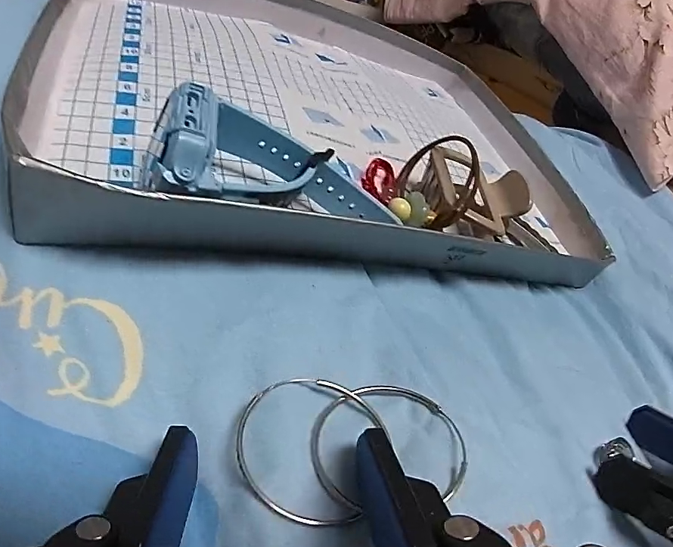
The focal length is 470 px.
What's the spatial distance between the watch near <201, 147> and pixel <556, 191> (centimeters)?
Straight line: 29.7 cm.
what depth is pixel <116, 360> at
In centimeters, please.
Estimated at 11.4 cm.
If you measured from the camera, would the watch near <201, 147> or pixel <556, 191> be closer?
the watch near <201, 147>
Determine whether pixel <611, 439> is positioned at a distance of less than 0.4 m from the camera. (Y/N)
Y.
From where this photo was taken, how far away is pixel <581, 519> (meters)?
The depth is 0.120 m.
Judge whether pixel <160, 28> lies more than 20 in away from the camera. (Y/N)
N.
